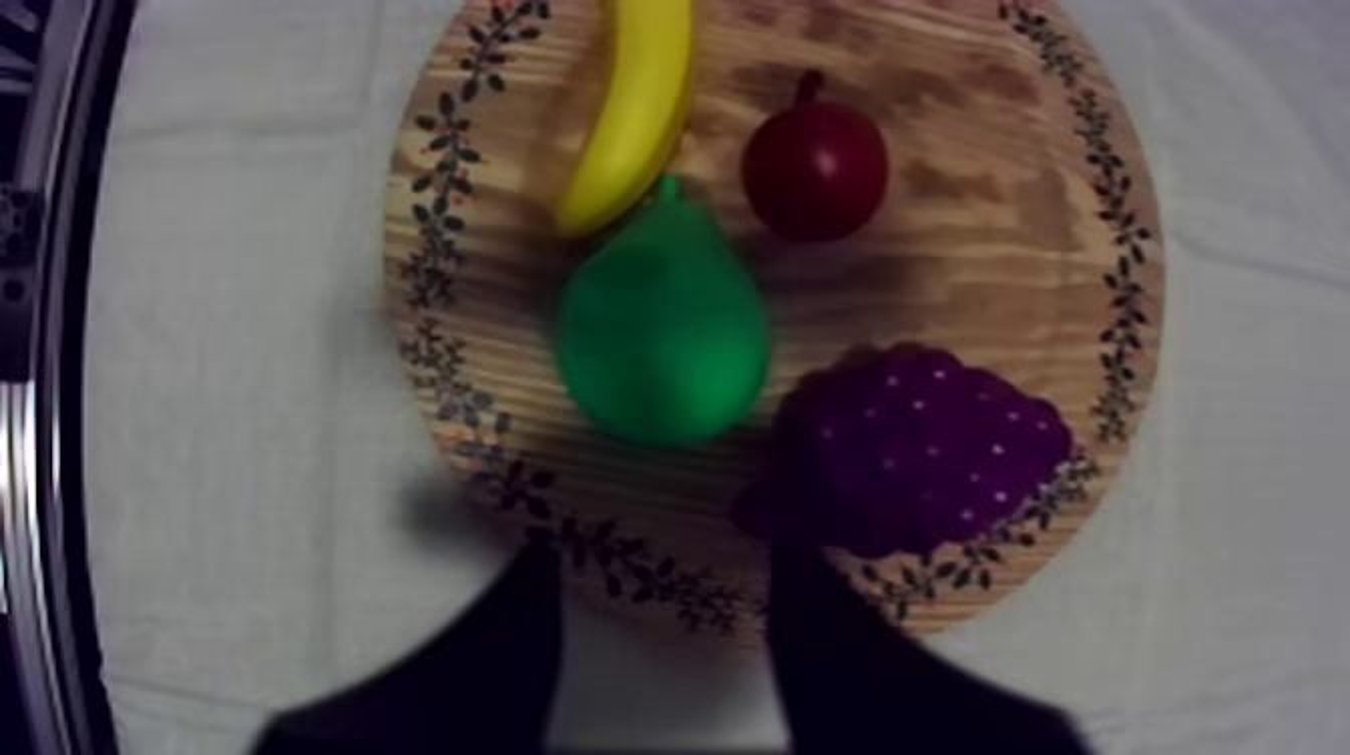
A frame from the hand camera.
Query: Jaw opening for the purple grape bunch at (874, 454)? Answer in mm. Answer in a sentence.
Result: From the image, the width of the purple grape bunch at (874, 454) is estimated at 82 mm.
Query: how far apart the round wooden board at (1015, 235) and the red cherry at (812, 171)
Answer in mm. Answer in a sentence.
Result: The round wooden board at (1015, 235) and the red cherry at (812, 171) sit about 100 mm from each other.
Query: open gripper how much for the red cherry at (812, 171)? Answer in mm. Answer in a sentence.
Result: Side to side, the width of the red cherry at (812, 171) is about 45 mm.
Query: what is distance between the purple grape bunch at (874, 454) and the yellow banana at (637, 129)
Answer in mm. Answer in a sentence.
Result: The estimated distance from the yellow banana at (637, 129) to the purple grape bunch at (874, 454) is 124 mm.
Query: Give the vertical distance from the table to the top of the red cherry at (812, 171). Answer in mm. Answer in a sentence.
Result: The top of the red cherry at (812, 171) is 41 mm above the table.
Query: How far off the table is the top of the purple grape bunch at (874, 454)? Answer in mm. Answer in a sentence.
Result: Measured up from the table, the highest point of the purple grape bunch at (874, 454) is at 48 mm.
